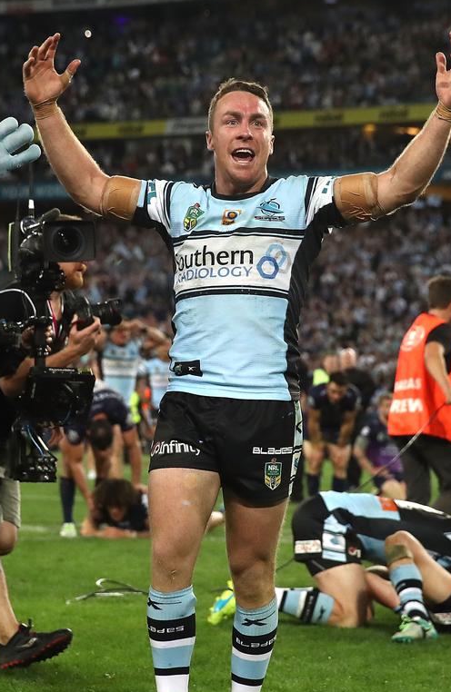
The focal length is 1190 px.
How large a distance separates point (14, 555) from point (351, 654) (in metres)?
4.18

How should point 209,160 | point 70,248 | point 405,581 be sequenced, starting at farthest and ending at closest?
point 209,160 → point 405,581 → point 70,248

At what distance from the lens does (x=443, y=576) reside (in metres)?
6.23

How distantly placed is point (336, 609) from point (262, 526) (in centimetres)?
281

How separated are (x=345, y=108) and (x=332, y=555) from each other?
33260 millimetres

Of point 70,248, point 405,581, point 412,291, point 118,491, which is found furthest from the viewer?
point 412,291

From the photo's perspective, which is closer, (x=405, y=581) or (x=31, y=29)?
(x=405, y=581)

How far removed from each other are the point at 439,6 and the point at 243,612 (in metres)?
39.6

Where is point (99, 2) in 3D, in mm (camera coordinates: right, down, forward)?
(-4619, -12620, 43571)

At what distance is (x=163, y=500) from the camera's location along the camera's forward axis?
3.68 m

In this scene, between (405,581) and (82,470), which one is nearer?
(405,581)

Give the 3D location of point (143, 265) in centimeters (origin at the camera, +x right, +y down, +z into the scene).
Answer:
(-261, -255, 3756)

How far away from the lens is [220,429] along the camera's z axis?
12.2ft

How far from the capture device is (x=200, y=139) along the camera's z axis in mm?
42182

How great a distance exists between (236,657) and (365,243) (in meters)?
32.8

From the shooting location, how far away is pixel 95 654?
5608 mm

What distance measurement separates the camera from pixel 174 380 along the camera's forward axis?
3.88 m

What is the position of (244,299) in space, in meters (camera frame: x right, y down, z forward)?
(0.06, -0.15, 3.77)

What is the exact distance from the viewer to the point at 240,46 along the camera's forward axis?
42723 millimetres

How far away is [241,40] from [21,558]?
36361 millimetres

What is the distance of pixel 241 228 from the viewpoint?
380 cm

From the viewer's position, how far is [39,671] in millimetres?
5231

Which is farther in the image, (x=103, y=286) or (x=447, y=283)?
(x=103, y=286)
